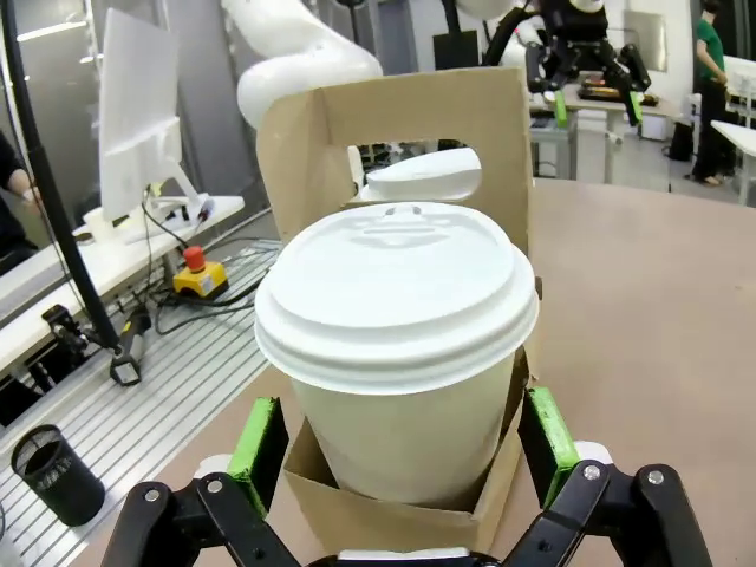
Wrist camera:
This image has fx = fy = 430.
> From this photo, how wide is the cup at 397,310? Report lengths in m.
Roughly 0.079 m.
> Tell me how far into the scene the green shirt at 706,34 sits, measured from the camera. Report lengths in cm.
Approximately 241.3 cm.
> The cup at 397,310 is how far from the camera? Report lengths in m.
0.102 m or so.
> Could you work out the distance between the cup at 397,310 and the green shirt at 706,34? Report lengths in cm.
My estimate is 429.8 cm.
